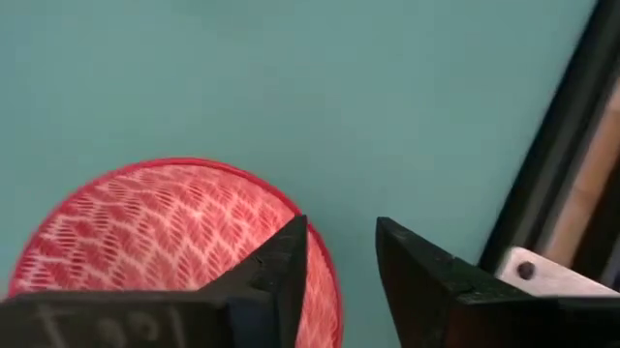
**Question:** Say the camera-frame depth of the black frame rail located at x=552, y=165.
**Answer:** approx. 19 centimetres

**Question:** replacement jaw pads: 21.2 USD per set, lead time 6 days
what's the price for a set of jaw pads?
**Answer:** A set of jaw pads costs 21.2 USD.

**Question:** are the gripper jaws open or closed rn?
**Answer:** open, with a gap

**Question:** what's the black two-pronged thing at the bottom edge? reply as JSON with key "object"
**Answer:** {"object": "gripper jaws"}

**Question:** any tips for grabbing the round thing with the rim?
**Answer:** Line the jaws up with its rim and close gently so it doesn't bend or slip.

